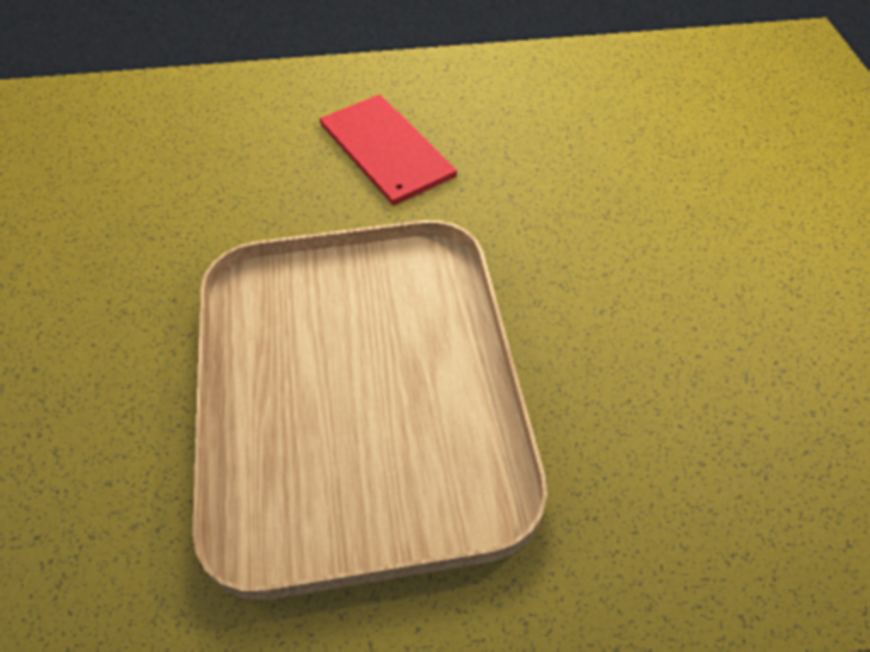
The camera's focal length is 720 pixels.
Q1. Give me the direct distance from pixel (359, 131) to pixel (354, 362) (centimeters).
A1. 29.2 centimetres

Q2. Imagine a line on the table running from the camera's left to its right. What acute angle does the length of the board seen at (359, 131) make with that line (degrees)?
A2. 57°

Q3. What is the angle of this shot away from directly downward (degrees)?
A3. 36°

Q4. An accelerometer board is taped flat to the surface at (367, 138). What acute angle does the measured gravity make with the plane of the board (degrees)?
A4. 90°

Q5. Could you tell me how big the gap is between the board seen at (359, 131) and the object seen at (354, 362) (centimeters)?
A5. 4.4 centimetres

